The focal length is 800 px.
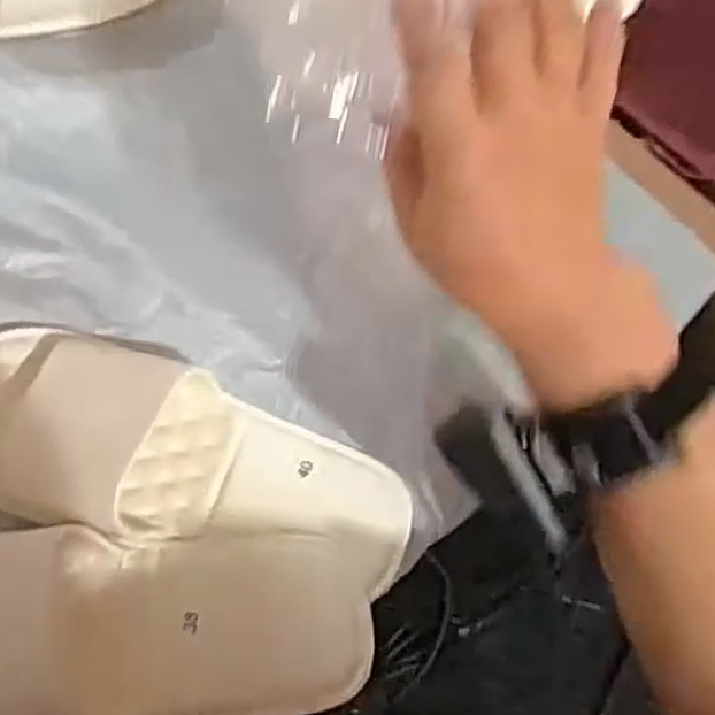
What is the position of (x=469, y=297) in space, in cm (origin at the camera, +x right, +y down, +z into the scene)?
(4.1, -2.3, 33.7)

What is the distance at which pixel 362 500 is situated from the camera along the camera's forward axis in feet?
1.39

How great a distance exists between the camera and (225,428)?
0.43 meters

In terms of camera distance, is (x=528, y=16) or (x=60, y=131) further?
(x=60, y=131)

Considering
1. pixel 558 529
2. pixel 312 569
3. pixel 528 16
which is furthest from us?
pixel 312 569

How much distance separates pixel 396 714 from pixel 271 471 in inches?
11.30

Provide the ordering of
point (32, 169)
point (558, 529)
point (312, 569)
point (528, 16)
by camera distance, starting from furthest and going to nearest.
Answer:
point (32, 169), point (312, 569), point (558, 529), point (528, 16)

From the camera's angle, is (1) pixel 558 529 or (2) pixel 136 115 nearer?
(1) pixel 558 529

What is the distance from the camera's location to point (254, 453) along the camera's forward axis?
429 millimetres

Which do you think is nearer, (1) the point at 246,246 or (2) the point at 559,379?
(2) the point at 559,379

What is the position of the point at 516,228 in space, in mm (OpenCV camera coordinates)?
(56, -48, 325)

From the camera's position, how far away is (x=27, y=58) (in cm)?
51.3

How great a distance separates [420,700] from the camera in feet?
2.00

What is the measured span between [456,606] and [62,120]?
45.0 cm

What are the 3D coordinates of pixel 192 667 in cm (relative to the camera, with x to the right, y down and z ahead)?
(-8.2, 15.2, 37.3)

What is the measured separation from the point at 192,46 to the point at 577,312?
13.44 inches

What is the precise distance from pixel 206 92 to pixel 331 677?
37.3cm

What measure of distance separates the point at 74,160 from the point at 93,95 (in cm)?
4.7

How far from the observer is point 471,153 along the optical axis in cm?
32.1

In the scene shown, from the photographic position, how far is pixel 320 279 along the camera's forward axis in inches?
19.26

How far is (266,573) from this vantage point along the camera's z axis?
398 millimetres

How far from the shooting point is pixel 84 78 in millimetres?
519

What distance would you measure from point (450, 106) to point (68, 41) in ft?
1.06
